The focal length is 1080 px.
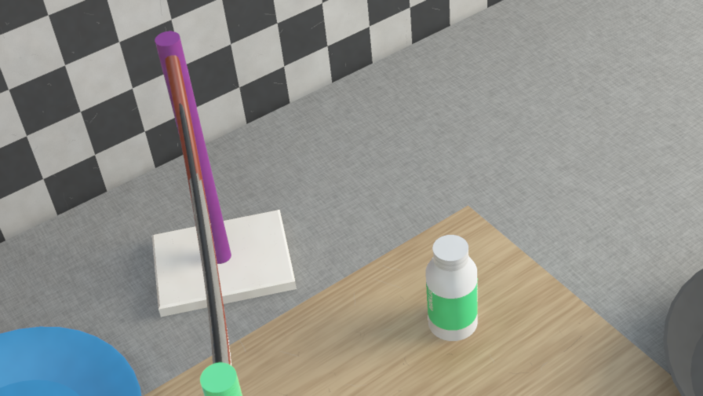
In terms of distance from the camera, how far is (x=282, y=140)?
3.871ft

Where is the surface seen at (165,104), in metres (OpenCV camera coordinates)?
(-0.195, -0.099, 1.138)

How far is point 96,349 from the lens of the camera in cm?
96.7

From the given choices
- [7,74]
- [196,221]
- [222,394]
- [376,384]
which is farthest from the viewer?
[7,74]

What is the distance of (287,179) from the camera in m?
1.134

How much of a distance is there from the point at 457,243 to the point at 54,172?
1.448ft

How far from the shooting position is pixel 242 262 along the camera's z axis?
1.033m

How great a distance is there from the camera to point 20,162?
3.522 feet

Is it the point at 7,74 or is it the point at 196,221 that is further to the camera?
the point at 7,74

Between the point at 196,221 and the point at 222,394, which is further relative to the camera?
the point at 196,221

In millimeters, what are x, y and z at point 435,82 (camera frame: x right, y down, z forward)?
(96, -131, 1229)

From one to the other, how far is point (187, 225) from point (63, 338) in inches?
7.14

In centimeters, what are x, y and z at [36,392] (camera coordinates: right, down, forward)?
(-27.9, 17.2, 95.6)

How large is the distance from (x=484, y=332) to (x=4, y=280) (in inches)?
18.60

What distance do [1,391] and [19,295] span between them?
118mm

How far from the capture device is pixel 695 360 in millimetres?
921

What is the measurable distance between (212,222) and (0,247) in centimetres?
25.2

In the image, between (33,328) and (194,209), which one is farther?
(33,328)

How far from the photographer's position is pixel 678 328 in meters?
0.913

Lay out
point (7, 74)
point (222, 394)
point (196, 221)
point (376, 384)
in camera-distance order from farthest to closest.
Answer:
1. point (7, 74)
2. point (376, 384)
3. point (196, 221)
4. point (222, 394)

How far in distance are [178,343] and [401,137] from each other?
34.0 cm

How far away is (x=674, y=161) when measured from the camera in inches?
43.48

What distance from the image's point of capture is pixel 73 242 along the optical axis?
3.588ft
